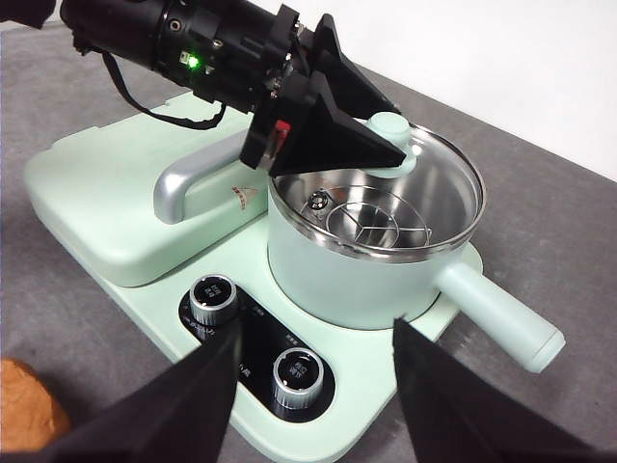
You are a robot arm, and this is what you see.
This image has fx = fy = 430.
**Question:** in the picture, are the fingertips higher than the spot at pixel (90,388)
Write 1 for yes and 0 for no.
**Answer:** 1.

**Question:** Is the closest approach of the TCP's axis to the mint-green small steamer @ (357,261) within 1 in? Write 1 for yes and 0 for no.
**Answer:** 0

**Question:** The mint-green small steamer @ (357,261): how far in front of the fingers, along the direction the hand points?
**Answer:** Roughly 5.7 in.

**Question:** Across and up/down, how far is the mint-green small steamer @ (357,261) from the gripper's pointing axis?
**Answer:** 1.0 in to the right; 1.8 in down.

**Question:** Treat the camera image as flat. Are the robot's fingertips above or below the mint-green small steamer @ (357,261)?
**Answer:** Below.

